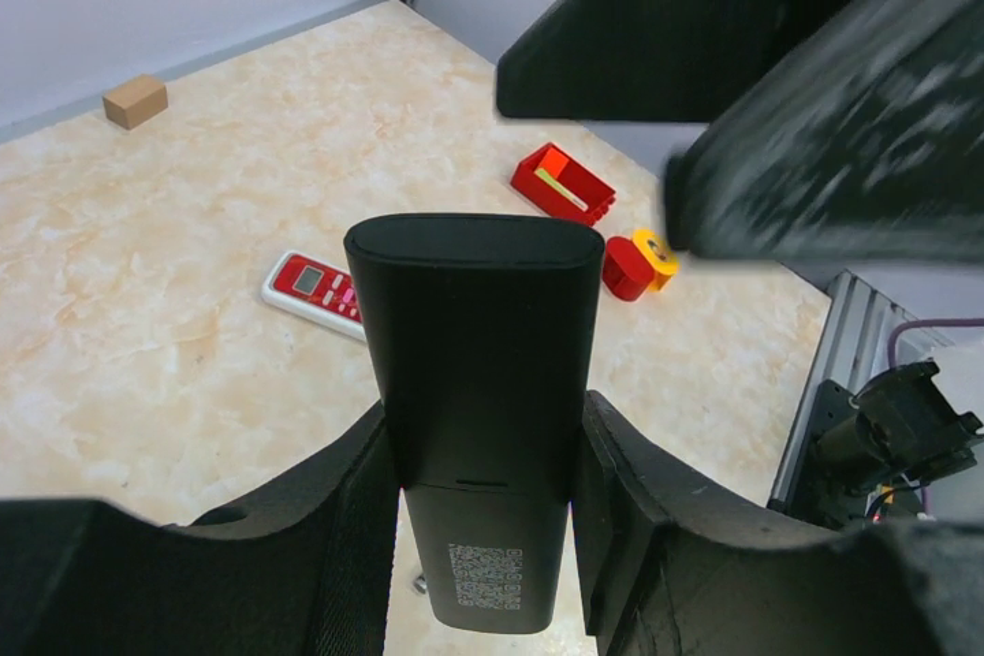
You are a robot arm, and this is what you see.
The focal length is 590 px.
To slide the small wooden block at (134, 99) to the nearest side edge of the photo, which way should it move, right or left? left
In a horizontally flipped copy of this photo, is the small wooden block at (134, 99) to the left or right of the red-and-white remote at (313, 289)? right
Would pulling the red-and-white remote at (313, 289) toward the black remote at (477, 368) mean dragging it to the right in the image? yes
Suppose someone stood far beyond both objects, looking straight back toward the camera. Which would be farther from them, the black remote at (477, 368) or the red-and-white remote at (313, 289)? the black remote
Taking image rows numbered from the bottom, is the row of the small wooden block at (134, 99) minus the row of the black remote at (477, 368) negative or positive? positive
Reading the image line by line, starting at the top like a page of text, which of the small wooden block at (134, 99) or the black remote at (477, 368) comes earlier? the small wooden block
